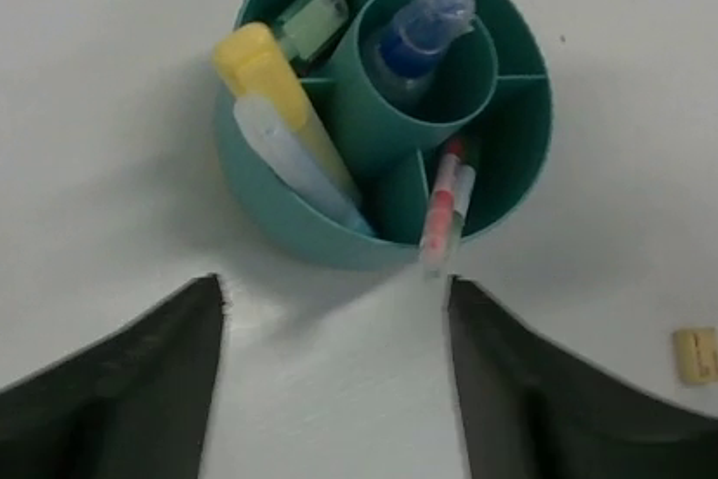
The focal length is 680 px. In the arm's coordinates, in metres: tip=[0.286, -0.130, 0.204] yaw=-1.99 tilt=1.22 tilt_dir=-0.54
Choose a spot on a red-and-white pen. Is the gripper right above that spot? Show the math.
Red-and-white pen: at (443, 200)
Spot straight below the gripper: (221, 373)
Offset right in the image ≈ 0.071 m
Offset up in the image ≈ 0.060 m
Image right, in the arm's axes = (cos(yaw), sin(yaw)) = (cos(-1.99), sin(-1.99)) = (-0.407, -0.913)
Image up, in the arm's axes = (-sin(yaw), cos(yaw)) = (0.913, -0.407)
Move = offset right × image right + offset up × image up = 0.071 × (-0.407, -0.913) + 0.060 × (0.913, -0.407) = (0.026, -0.089) m
Goal = tip + move = (0.286, -0.130) + (0.026, -0.089) = (0.312, -0.219) m
Distance to move = √(0.026² + (-0.089)²) = 0.093 m
Lined up (within 0.02 m)? 0.093 ≥ 0.02, so no
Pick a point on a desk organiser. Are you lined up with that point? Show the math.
Desk organiser: at (384, 96)
Spot straight below the gripper: (221, 373)
Offset right in the image ≈ 0.045 m
Offset up in the image ≈ 0.100 m
Image right, in the arm's axes = (cos(yaw), sin(yaw)) = (cos(-1.99), sin(-1.99)) = (-0.407, -0.913)
Image up, in the arm's axes = (-sin(yaw), cos(yaw)) = (0.913, -0.407)
Move = offset right × image right + offset up × image up = 0.045 × (-0.407, -0.913) + 0.100 × (0.913, -0.407) = (0.073, -0.082) m
Goal = tip + move = (0.286, -0.130) + (0.073, -0.082) = (0.359, -0.212) m
Distance to move = √(0.073² + (-0.082)²) = 0.110 m
Lined up (within 0.02 m)? 0.110 ≥ 0.02, so no
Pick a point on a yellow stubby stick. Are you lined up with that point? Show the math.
Yellow stubby stick: at (262, 78)
Spot straight below the gripper: (221, 373)
Offset right in the image ≈ -0.006 m, ignoring height (the point only appears right of the landing spot because of the viewpoint)
Offset up in the image ≈ 0.094 m
Image right, in the arm's axes = (cos(yaw), sin(yaw)) = (cos(-1.99), sin(-1.99)) = (-0.407, -0.913)
Image up, in the arm's axes = (-sin(yaw), cos(yaw)) = (0.913, -0.407)
Move = offset right × image right + offset up × image up = -0.006 × (-0.407, -0.913) + 0.094 × (0.913, -0.407) = (0.088, -0.033) m
Goal = tip + move = (0.286, -0.130) + (0.088, -0.033) = (0.374, -0.163) m
Distance to move = √(0.088² + (-0.033)²) = 0.094 m
Lined up (within 0.02 m)? 0.094 ≥ 0.02, so no
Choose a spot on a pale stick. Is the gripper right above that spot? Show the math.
Pale stick: at (297, 160)
Spot straight below the gripper: (221, 373)
Offset right in the image ≈ 0.011 m
Offset up in the image ≈ 0.069 m
Image right, in the arm's axes = (cos(yaw), sin(yaw)) = (cos(-1.99), sin(-1.99)) = (-0.407, -0.913)
Image up, in the arm's axes = (-sin(yaw), cos(yaw)) = (0.913, -0.407)
Move = offset right × image right + offset up × image up = 0.011 × (-0.407, -0.913) + 0.069 × (0.913, -0.407) = (0.059, -0.038) m
Goal = tip + move = (0.286, -0.130) + (0.059, -0.038) = (0.345, -0.168) m
Distance to move = √(0.059² + (-0.038)²) = 0.070 m
Lined up (within 0.02 m)? 0.070 ≥ 0.02, so no
